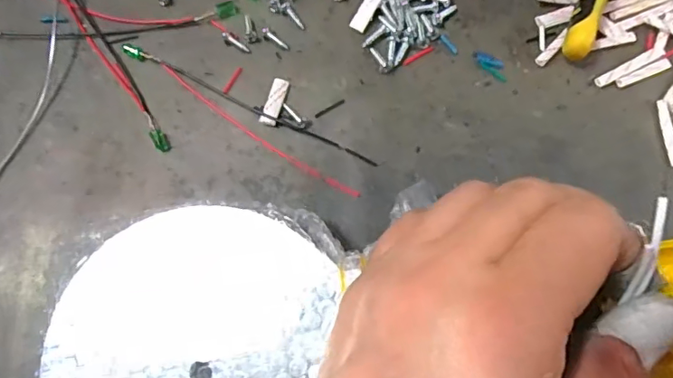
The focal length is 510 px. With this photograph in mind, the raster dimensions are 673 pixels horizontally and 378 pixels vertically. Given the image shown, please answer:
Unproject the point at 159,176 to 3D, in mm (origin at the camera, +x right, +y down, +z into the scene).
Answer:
(-77, -5, 217)

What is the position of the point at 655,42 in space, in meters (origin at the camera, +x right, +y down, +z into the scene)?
(0.144, -0.067, 0.241)

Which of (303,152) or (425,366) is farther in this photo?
(303,152)

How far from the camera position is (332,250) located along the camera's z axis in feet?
0.609

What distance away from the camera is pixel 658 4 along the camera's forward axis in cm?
24.5

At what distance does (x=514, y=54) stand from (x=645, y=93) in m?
0.059

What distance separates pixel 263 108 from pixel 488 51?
106mm

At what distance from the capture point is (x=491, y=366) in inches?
4.59

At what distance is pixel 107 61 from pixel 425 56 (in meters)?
0.145

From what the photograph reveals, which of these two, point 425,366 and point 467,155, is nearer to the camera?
point 425,366

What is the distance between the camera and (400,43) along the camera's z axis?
232 millimetres

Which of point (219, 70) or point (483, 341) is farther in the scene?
point (219, 70)

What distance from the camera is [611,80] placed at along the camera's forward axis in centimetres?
23.4

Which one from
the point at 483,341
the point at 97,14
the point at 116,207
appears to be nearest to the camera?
the point at 483,341

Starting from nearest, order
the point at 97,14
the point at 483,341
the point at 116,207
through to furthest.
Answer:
the point at 483,341 → the point at 116,207 → the point at 97,14

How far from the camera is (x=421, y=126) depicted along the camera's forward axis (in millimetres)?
227

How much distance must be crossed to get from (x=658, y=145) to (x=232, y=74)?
0.188 meters

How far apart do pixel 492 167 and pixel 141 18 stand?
0.173 metres

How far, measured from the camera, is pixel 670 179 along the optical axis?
0.224m

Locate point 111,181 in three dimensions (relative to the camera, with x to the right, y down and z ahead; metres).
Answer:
(-0.097, -0.003, 0.215)

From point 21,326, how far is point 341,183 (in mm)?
141

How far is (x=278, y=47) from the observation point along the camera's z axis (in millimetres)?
233

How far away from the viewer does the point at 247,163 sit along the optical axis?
0.218 metres
